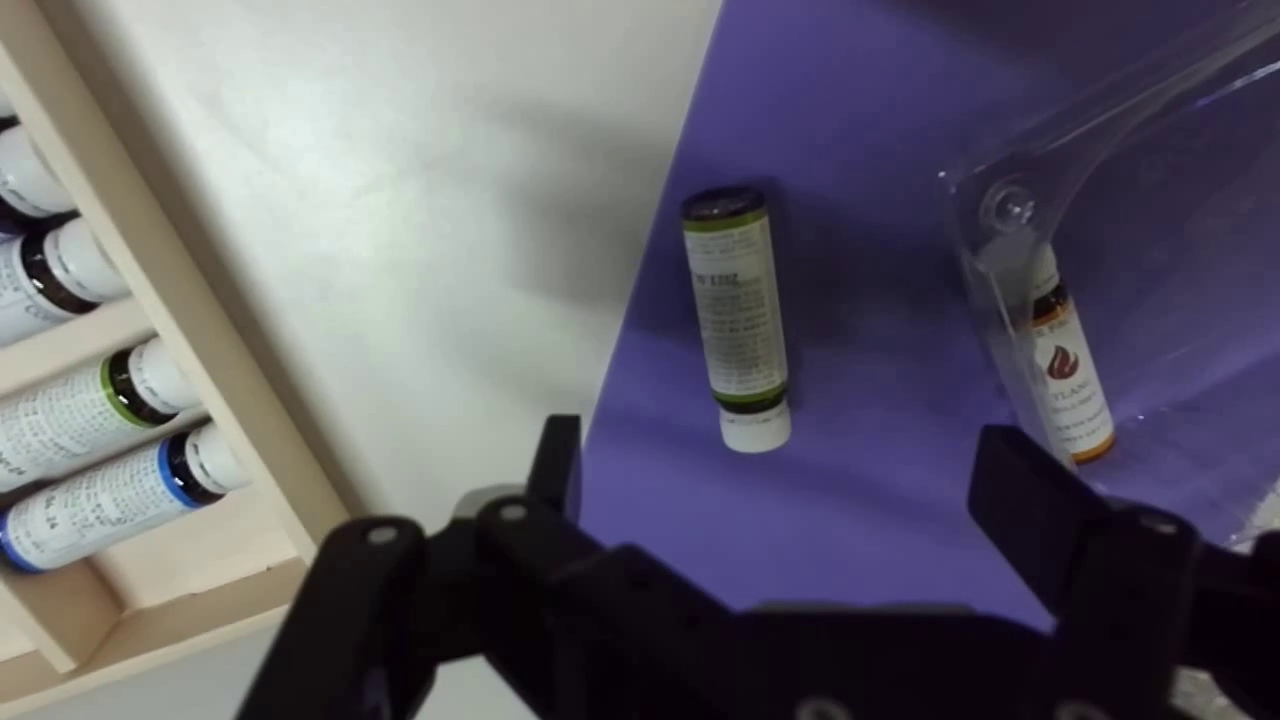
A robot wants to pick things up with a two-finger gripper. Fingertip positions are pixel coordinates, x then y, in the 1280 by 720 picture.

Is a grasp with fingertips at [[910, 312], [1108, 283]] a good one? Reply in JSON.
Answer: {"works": true}

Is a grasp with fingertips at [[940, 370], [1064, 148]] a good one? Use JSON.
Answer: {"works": false, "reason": "finger_hits_object"}

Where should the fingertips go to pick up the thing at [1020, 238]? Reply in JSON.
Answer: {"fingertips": [[926, 301], [1087, 284]]}

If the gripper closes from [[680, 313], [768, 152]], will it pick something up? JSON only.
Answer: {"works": false, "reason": "finger_hits_object"}

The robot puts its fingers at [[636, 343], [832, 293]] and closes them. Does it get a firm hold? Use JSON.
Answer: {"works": true}

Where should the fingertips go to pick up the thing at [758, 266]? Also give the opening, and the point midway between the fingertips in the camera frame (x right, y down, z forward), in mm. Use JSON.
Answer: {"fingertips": [[661, 330], [806, 303]], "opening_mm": 46, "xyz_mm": [28, -14, 229]}

